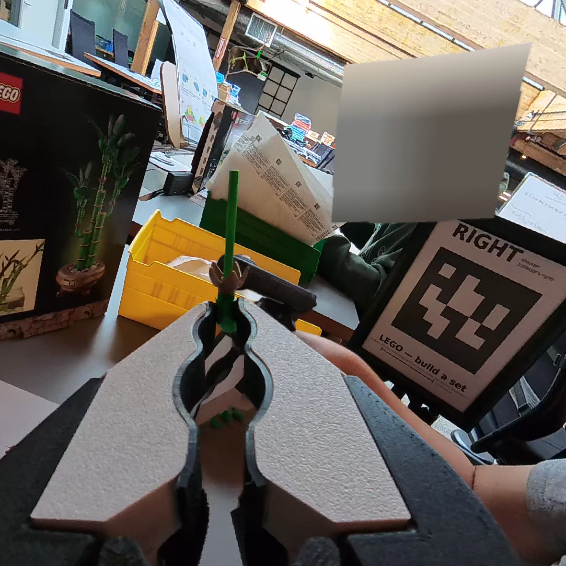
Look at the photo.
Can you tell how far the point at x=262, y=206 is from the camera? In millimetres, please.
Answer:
848 millimeters
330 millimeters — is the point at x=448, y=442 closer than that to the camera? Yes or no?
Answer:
no
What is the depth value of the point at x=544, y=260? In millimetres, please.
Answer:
597 millimeters
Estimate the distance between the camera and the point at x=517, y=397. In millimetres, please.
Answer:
1518 millimeters
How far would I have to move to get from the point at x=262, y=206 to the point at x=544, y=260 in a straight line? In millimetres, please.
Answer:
492 millimeters
